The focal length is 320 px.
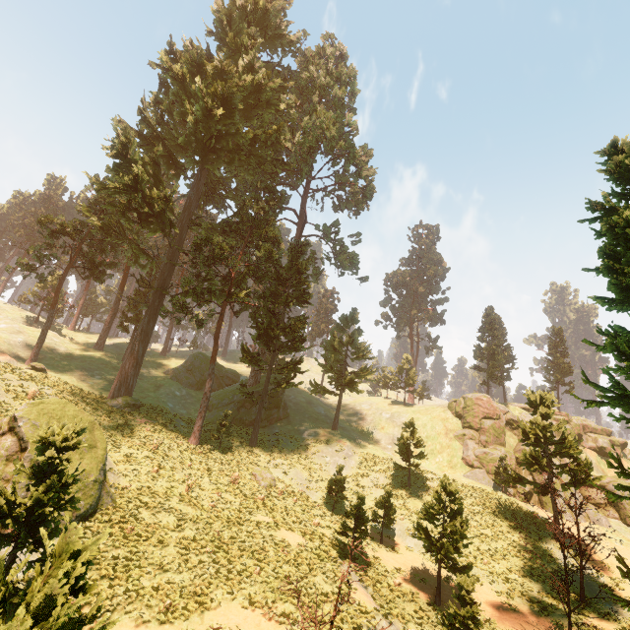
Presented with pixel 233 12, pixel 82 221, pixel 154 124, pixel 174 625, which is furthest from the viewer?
pixel 233 12

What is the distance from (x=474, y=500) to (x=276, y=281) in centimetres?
2909

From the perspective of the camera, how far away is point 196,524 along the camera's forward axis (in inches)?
662

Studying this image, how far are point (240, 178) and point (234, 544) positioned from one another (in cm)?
4529

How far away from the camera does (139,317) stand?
150 feet

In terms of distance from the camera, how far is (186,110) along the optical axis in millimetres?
33562

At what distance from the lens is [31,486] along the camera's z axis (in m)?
9.90

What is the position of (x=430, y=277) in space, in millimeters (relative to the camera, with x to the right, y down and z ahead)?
(25175, -8249, 68562)

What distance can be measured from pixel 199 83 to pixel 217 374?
114 feet

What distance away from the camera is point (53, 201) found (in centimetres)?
6300

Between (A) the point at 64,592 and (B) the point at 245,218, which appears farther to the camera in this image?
(B) the point at 245,218

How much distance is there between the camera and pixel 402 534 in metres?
23.7

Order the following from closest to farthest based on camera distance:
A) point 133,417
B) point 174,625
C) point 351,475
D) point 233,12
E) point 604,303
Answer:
point 174,625, point 604,303, point 133,417, point 351,475, point 233,12

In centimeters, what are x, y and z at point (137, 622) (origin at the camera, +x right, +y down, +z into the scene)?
(-612, 1059, 1084)

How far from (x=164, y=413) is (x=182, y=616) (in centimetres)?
2408

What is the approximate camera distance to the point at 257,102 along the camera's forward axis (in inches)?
1563

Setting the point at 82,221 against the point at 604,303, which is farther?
the point at 82,221

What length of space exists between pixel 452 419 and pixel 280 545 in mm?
34372

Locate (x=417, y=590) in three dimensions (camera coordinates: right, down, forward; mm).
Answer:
(5776, 15449, 17688)

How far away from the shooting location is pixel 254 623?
1191cm

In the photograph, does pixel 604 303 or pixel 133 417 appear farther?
pixel 133 417

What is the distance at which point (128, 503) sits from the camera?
1644cm

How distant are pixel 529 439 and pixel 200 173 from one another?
43.6 meters
